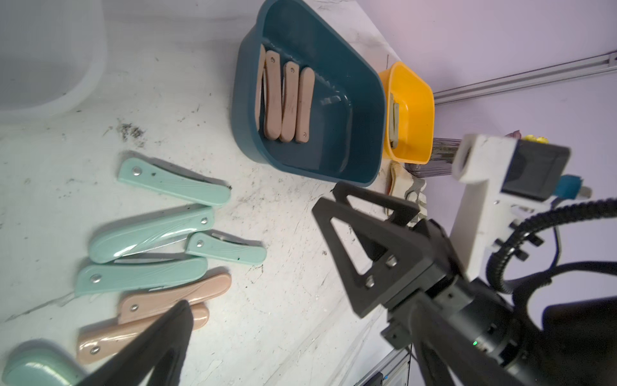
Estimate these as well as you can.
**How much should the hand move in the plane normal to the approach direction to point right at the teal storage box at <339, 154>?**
6.3cm right, 3.1cm down

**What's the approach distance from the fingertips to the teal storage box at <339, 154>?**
30.0cm

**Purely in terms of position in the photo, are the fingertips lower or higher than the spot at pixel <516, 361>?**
higher

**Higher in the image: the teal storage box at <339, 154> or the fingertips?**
the teal storage box at <339, 154>

